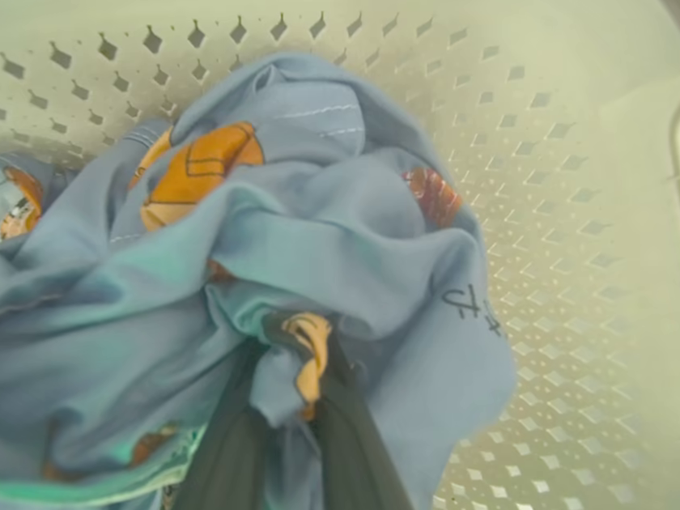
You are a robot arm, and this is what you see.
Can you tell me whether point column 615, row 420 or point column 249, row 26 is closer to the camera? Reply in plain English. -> It looks like point column 249, row 26 is nearer.
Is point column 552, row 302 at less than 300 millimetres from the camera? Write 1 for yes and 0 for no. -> 1
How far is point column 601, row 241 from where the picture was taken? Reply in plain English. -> That's 125 millimetres.
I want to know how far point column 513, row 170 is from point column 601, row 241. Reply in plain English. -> 34 millimetres
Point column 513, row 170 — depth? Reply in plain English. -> Close to 138 millimetres.
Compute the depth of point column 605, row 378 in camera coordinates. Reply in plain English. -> Estimated at 136 millimetres.
